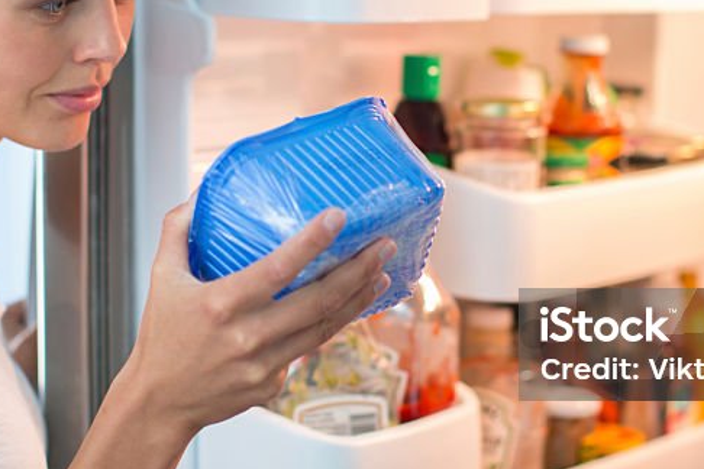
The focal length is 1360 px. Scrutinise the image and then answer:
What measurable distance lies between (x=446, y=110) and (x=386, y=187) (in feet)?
1.90

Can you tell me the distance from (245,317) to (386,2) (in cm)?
36

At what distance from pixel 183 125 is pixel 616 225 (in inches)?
15.5

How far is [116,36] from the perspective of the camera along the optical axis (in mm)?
840

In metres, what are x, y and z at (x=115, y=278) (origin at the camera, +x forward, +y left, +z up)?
(1.00, 0.17, -0.03)

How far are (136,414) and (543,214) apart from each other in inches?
19.2

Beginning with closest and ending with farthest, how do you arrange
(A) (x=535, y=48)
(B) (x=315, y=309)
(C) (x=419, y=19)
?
(B) (x=315, y=309), (C) (x=419, y=19), (A) (x=535, y=48)

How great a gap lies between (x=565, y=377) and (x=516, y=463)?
9 cm

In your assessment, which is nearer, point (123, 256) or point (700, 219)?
point (123, 256)

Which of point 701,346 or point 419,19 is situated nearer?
point 419,19

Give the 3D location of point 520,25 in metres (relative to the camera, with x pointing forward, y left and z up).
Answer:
(1.33, -0.17, 0.21)

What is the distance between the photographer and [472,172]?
1.12 meters

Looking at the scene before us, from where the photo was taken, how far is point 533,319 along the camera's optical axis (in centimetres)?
113

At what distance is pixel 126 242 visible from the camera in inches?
39.7

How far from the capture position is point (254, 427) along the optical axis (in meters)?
1.01

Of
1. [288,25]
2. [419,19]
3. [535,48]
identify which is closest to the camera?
[419,19]

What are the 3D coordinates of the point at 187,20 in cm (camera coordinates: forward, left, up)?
(97, 12, 15)

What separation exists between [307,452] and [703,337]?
1.52 ft

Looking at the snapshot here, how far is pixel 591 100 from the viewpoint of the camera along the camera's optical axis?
48.1 inches

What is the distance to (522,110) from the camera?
3.77 feet

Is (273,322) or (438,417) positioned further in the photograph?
(438,417)

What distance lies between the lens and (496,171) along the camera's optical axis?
1109mm

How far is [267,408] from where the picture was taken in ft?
3.37
